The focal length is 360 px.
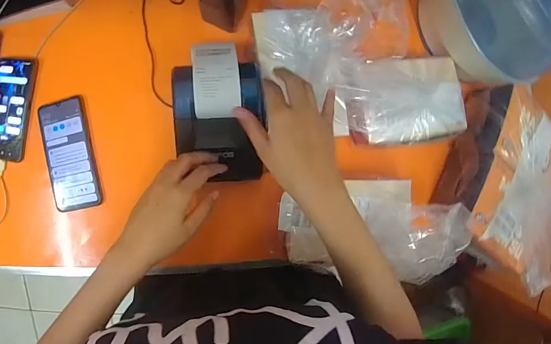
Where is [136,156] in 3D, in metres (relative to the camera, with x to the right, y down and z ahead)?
(-0.205, -0.023, 0.505)

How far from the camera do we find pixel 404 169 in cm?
59.7

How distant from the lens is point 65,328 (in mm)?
303

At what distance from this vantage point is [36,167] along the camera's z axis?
47.9 centimetres

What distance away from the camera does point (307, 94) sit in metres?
0.381

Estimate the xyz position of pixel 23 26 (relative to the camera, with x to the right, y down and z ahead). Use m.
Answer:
(-0.582, -0.363, 0.660)

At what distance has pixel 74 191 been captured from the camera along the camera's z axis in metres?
0.485

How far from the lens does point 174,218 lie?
1.179 ft

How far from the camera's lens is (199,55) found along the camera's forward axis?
17.44 inches

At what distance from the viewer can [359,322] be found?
32.2cm

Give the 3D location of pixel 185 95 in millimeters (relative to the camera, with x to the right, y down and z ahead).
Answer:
(-108, -94, 425)

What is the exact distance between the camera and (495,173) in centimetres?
45.1
